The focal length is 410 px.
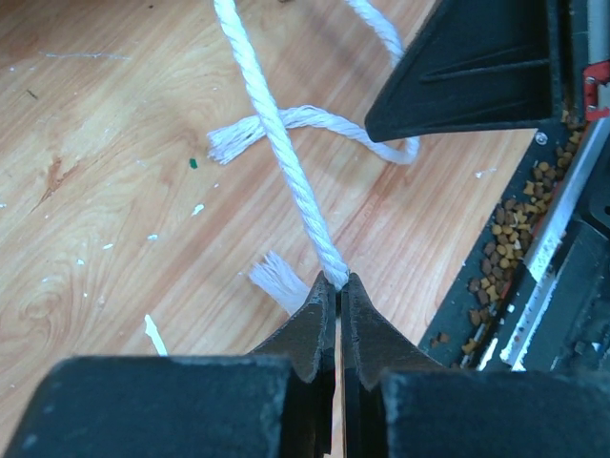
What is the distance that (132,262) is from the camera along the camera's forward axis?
0.697ft

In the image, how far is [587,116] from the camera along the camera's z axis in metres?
0.14

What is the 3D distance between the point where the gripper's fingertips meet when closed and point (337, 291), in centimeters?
2.7

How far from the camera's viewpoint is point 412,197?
0.23 meters

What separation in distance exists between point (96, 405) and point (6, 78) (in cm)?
25.3

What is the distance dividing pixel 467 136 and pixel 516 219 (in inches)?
2.53

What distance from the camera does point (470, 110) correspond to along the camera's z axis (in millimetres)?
163

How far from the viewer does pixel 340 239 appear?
0.740ft

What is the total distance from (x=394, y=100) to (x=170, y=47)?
0.459 feet

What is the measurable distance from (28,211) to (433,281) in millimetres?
210

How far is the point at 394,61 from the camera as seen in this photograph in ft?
0.81

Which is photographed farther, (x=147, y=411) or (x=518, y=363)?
(x=518, y=363)

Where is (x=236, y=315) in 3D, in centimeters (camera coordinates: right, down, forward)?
(-3.4, 4.4, 21.2)

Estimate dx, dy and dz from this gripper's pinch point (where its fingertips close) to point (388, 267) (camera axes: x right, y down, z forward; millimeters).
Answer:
(33, 3, 76)

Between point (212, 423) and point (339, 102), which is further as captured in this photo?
point (339, 102)

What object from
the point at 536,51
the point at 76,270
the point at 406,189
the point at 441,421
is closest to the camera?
the point at 441,421

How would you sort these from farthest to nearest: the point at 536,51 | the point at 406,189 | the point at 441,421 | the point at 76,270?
the point at 406,189, the point at 76,270, the point at 536,51, the point at 441,421

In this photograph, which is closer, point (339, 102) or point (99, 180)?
point (99, 180)

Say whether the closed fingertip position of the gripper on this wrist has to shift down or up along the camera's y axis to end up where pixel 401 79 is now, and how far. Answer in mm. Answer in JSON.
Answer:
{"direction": "up", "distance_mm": 80}

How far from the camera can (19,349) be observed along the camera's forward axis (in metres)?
0.20

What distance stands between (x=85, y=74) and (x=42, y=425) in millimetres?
241

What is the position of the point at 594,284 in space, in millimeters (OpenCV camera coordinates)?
(178, 34, 236)

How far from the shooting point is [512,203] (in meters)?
0.26

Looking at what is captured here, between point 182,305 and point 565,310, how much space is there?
0.712 ft

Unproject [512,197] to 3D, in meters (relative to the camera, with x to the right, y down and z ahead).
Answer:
(0.138, -0.021, 0.262)

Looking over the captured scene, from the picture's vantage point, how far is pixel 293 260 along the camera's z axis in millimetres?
220

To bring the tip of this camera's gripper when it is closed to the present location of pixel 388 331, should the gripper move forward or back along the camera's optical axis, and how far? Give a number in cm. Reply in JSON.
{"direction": "back", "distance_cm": 5.9}
